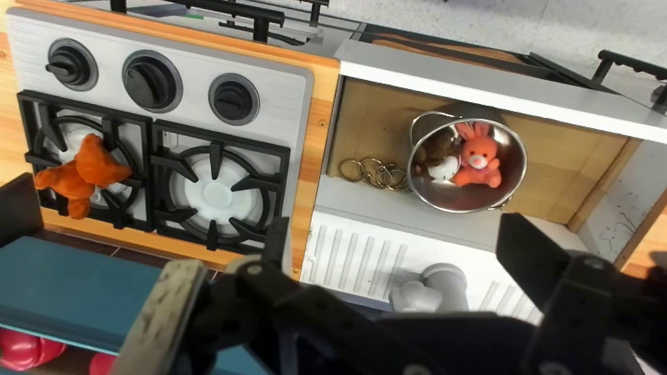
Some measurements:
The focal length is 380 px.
Need the farther of the stove at [284, 99] and the steel pot at [513, 161] from the camera. Use a full sentence. Of the stove at [284, 99] and the steel pot at [513, 161], the more distant from the viewpoint is the steel pot.
How far is the orange toy at [99, 165] from where the picture was taken in inches? Use a full sentence. From where the picture was taken, the orange toy at [99, 165] is about 14.0 inches away.
What's the 3D distance the steel pot at [513, 161] to the orange toy at [99, 165] in inches? Use a full sentence. Measured in 3D, the distance from the steel pot at [513, 161] to the orange toy at [99, 165] is 16.2 inches.
Distance of the point at [347, 90] relative to the stove at [284, 99] in inches? Use a full sentence. The stove at [284, 99] and the point at [347, 90] sit about 4.3 inches from each other.
Estimate the distance between the camera and the point at [243, 221]. Give it in inches. Answer in a sentence. The distance from the camera to the point at [243, 221] comes out to 15.8 inches.
Camera distance of the point at [501, 154] in inches? Use a full sentence. The photo places the point at [501, 154] at a depth of 16.4 inches.
camera to the point at [367, 249] distance pls
Give it in inches. Use a full sentence. The distance from the camera to the point at [367, 249] is 17.0 inches.
At what distance from the camera does the point at [347, 90] appear in inches? Use a full sentence. The point at [347, 90] appears at a camera distance of 17.0 inches.
